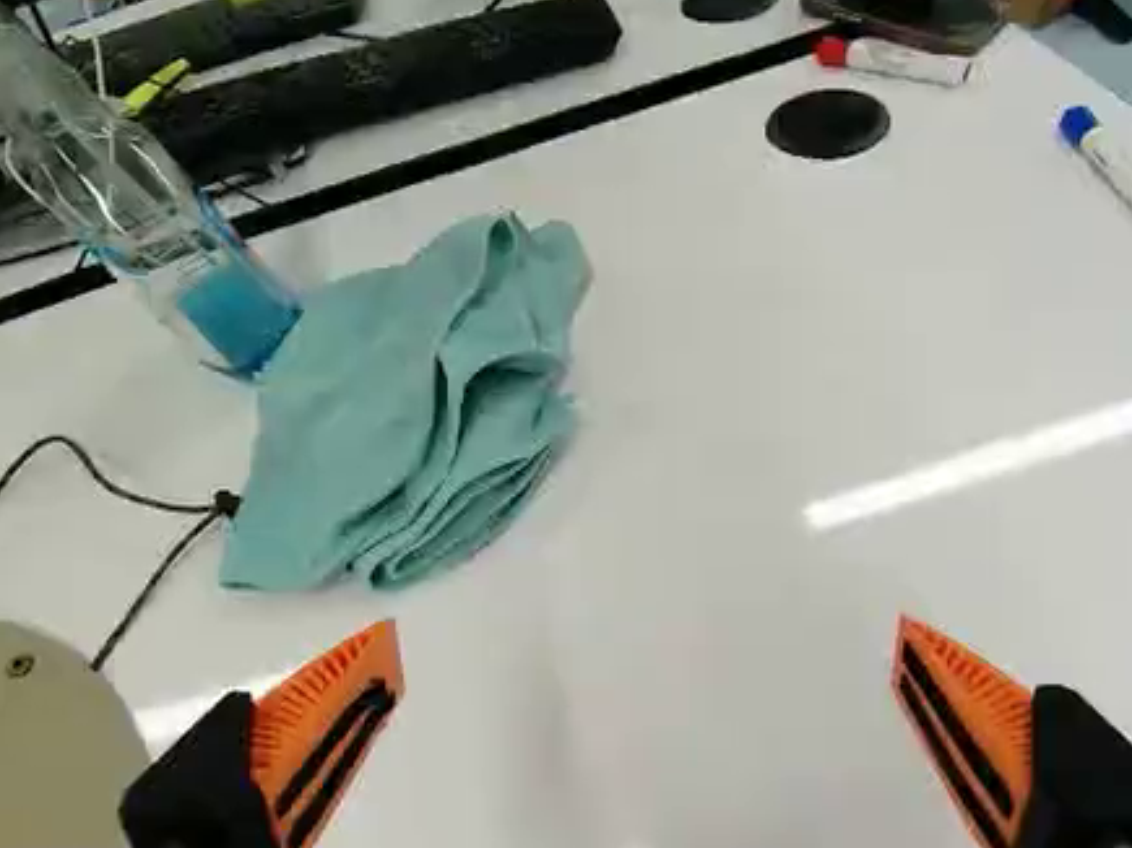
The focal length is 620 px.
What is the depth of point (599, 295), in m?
0.41
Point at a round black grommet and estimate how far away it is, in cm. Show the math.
Pixel: (828, 126)
Endpoints: (766, 124), (888, 124)
Span in the image = 888 - 766 = 122 px
Real span ~ 8.9 cm
Distance = focal length * real span / span in the image = 620 * 8.9 / 122 = 45.2 cm
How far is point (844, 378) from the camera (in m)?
0.35
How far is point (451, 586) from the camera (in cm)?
31.5
